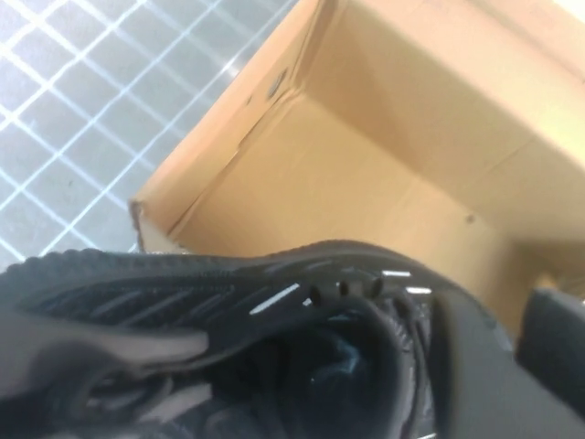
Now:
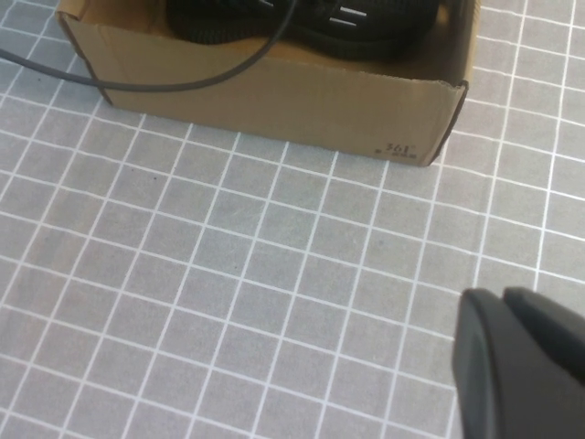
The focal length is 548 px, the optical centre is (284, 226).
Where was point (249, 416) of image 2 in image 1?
out of view
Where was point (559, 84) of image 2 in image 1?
out of view
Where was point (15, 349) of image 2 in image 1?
out of view
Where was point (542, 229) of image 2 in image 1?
out of view
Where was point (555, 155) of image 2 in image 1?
out of view
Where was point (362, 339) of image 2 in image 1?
out of view
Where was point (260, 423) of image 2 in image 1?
out of view
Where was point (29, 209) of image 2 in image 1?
out of view
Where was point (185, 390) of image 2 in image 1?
out of view
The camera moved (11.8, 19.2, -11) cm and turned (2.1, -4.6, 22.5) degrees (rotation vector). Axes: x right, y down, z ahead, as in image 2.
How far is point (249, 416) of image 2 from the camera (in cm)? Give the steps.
Same point in image 1: out of view, so can't triangulate
Depth by eye ≈ 43.6 cm
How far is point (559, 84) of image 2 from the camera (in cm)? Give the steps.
Same point in image 1: out of view, so can't triangulate
Depth by eye ≈ 54.7 cm
